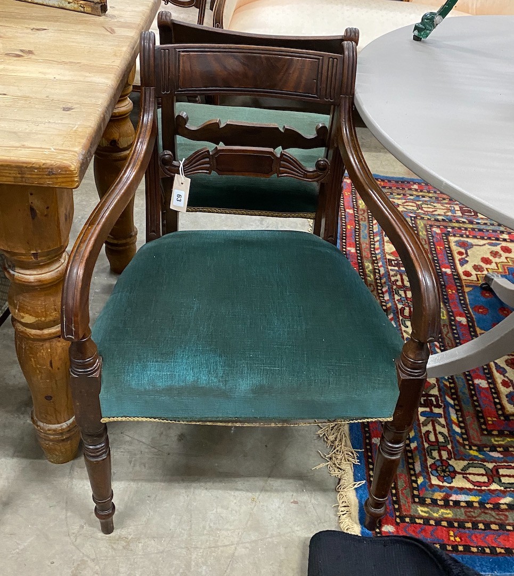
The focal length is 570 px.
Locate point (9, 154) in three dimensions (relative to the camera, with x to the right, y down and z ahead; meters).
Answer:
(-0.36, -0.20, 0.83)

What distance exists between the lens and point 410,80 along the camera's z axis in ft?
4.47

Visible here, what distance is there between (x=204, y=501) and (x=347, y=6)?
263 centimetres

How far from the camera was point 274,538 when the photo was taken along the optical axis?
1.23m

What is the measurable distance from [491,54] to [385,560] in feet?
4.32

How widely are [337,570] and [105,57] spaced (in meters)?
1.16

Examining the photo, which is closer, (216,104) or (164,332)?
(164,332)

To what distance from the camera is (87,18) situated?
1.39m

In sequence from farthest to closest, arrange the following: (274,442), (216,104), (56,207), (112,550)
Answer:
(216,104)
(274,442)
(112,550)
(56,207)

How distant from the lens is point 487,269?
2.06m

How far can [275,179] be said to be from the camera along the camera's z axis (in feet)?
4.83

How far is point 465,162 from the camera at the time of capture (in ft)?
3.38

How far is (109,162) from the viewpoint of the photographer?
1645 mm

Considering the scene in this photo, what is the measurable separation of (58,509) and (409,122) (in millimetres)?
1128

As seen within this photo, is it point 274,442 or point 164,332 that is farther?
point 274,442

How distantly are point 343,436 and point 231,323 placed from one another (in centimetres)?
56

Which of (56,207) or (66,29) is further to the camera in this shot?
(66,29)

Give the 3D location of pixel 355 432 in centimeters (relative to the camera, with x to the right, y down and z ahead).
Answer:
(25, 37, 146)

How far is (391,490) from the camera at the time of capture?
1.34 meters

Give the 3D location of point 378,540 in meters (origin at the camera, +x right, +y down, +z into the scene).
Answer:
(0.26, 0.53, 1.19)

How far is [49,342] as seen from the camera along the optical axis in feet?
3.72

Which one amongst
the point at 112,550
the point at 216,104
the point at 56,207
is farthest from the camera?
the point at 216,104

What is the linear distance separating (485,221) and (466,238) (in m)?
0.20
